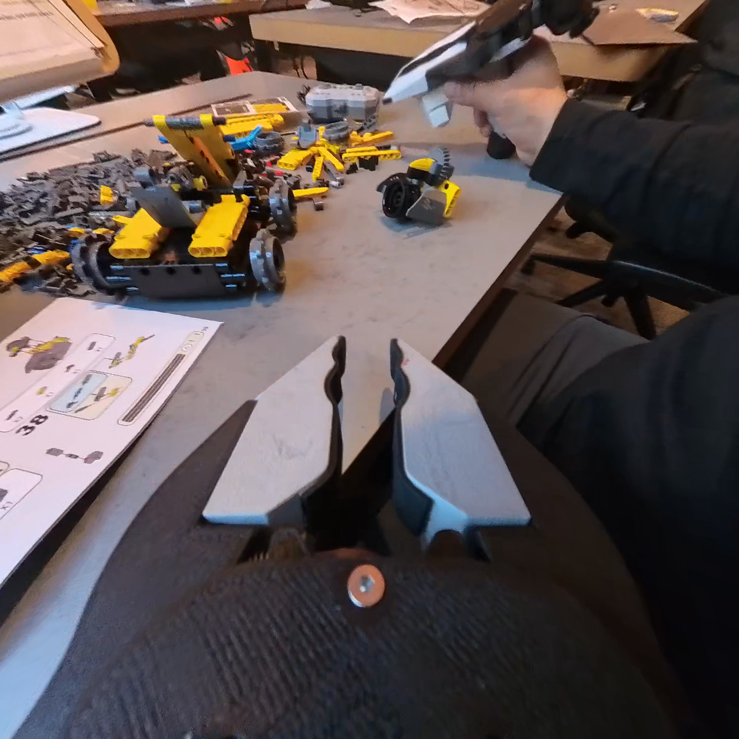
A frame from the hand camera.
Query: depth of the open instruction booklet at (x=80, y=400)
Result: 16.7cm
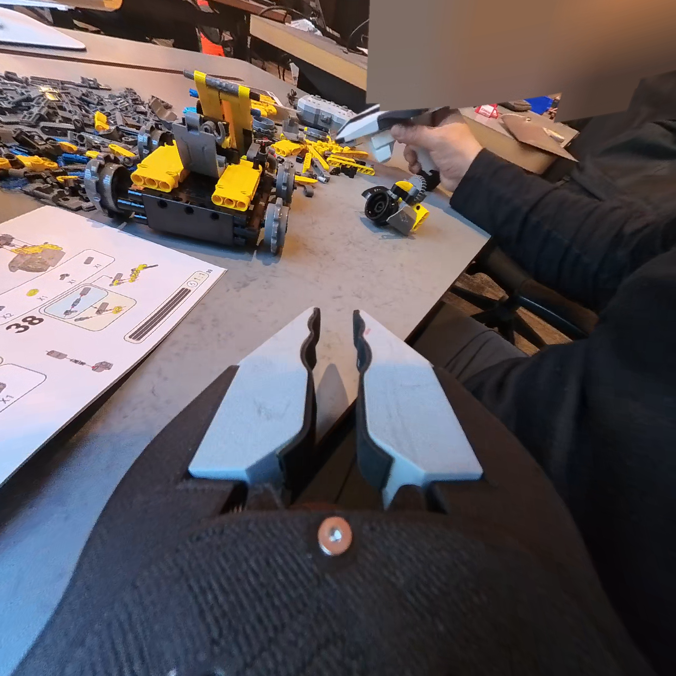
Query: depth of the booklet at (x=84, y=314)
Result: 14.8cm
